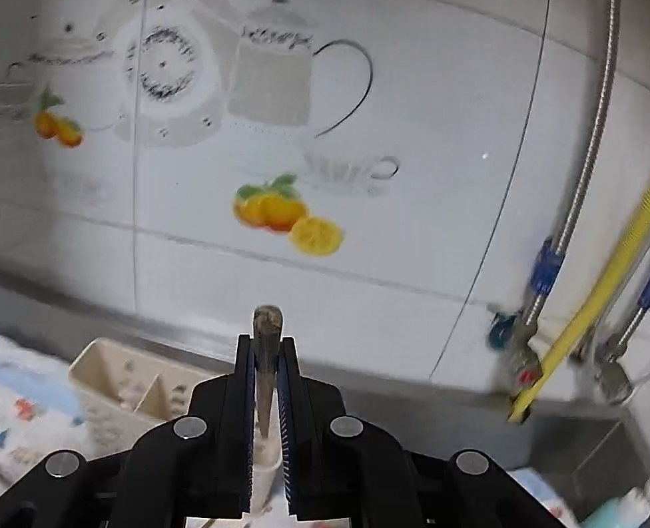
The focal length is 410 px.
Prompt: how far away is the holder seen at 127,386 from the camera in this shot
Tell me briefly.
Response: The distance between the lens and the holder seen at 127,386 is 35.5cm.

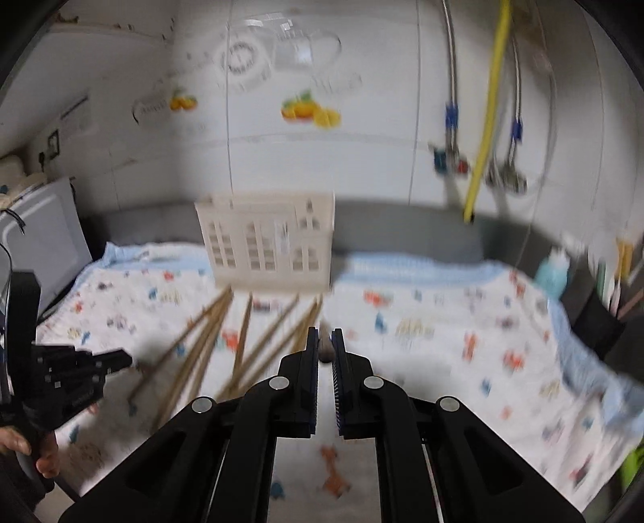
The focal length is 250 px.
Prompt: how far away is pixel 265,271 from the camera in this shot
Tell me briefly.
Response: The distance between the lens and pixel 265,271 is 35.2cm.

